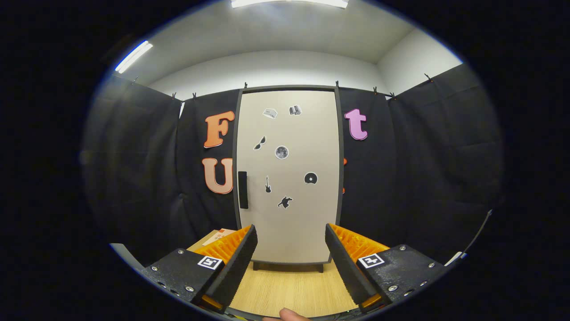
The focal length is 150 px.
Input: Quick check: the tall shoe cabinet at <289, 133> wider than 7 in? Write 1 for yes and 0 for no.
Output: 1
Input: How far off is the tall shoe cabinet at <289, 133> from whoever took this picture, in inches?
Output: around 17.4 in
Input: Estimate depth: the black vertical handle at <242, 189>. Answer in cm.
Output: around 45.5 cm
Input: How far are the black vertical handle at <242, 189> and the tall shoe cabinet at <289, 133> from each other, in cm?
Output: around 25.4 cm
